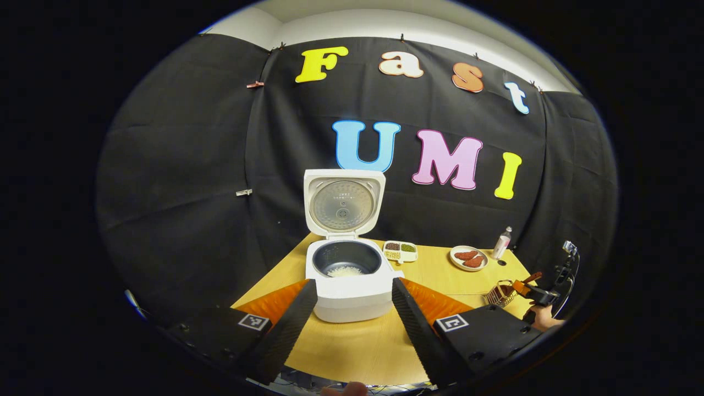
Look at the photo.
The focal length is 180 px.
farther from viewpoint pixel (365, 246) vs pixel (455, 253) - pixel (455, 253)
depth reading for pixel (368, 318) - 37 cm
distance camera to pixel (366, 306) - 33 cm
